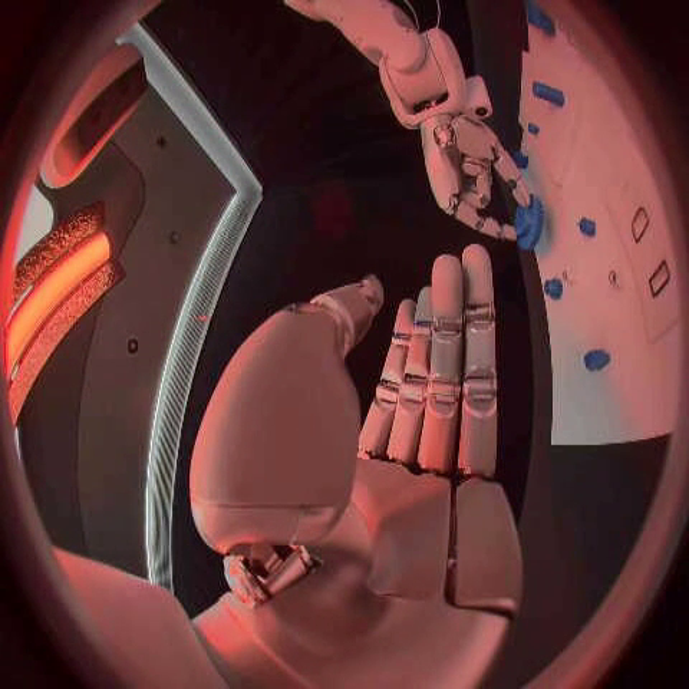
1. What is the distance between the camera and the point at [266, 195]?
4.8 feet.
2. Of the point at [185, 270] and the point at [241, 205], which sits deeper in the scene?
The point at [241, 205].
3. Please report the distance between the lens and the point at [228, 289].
3.9 feet.
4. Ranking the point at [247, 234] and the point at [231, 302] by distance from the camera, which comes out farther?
The point at [247, 234].
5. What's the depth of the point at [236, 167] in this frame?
4.4 feet.
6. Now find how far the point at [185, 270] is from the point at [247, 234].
1.8 feet.
